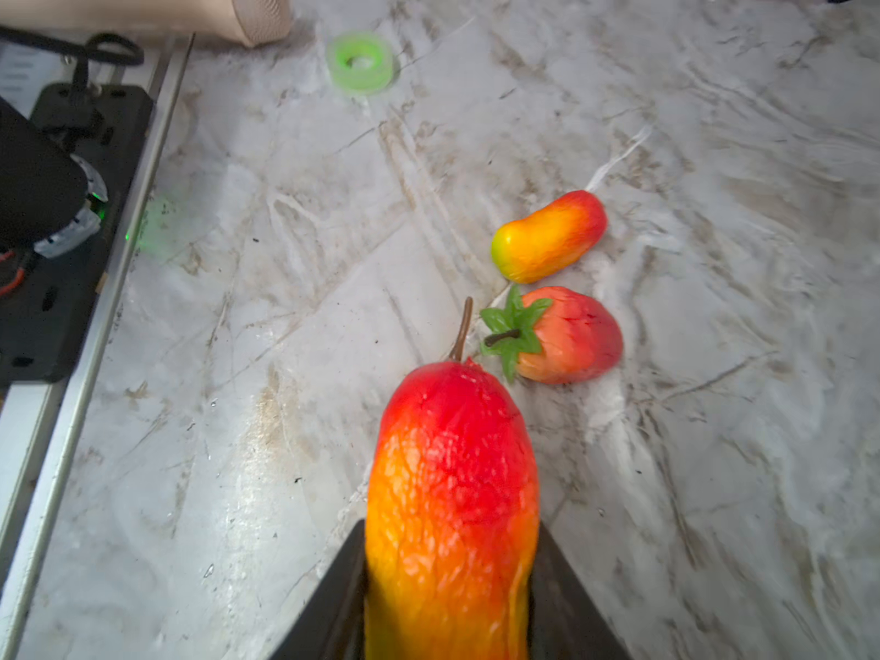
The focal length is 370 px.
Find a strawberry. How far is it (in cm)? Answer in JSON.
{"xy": [563, 334], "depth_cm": 18.4}
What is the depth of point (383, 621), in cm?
7.5
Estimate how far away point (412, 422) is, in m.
0.09
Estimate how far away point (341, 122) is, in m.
0.28
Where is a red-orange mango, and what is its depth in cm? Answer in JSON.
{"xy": [452, 502], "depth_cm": 7.6}
